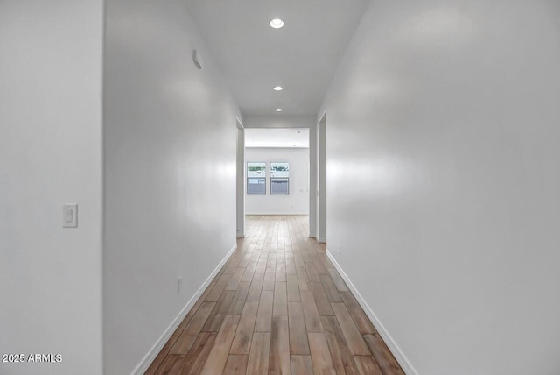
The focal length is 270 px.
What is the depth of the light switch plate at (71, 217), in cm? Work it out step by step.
Edges: (70, 204), (70, 227)
Real span ≈ 11.2 cm
Span in the image = 227 - 204 = 23 px
Depth = focal length · real span / span in the image = 270 · 11.2 / 23 = 131.5 cm
